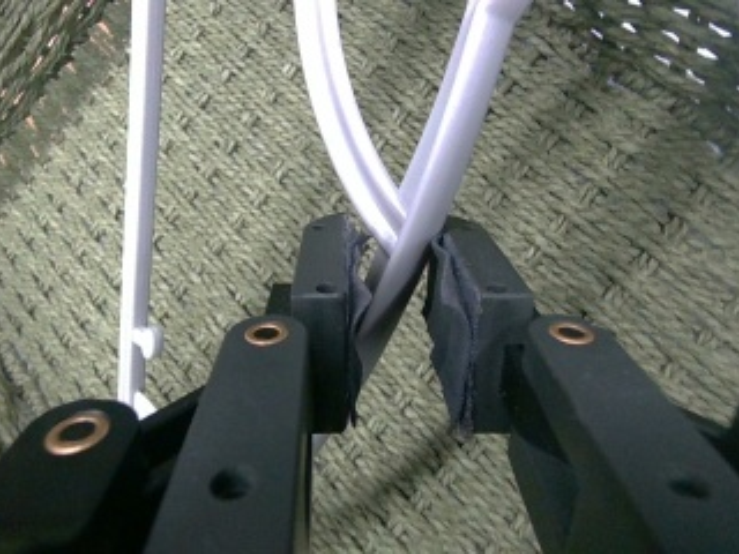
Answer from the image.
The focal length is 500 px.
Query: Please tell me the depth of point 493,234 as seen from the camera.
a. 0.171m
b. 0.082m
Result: a. 0.171m
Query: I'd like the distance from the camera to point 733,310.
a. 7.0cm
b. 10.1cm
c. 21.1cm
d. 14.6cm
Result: d. 14.6cm
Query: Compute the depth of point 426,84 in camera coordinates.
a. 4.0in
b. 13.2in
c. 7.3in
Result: c. 7.3in
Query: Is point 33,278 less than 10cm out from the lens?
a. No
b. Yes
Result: a. No
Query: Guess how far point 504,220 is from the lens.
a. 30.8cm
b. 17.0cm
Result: b. 17.0cm
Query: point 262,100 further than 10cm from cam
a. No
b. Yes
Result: b. Yes
